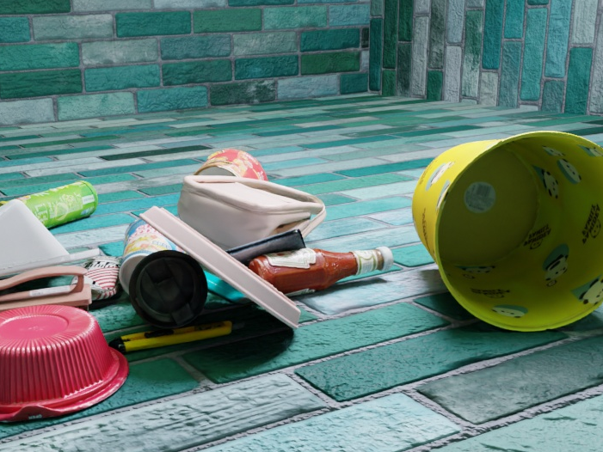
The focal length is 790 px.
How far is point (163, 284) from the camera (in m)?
0.918
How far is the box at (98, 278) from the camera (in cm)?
111.2
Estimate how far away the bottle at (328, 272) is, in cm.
107.9
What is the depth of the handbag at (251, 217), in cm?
123.7
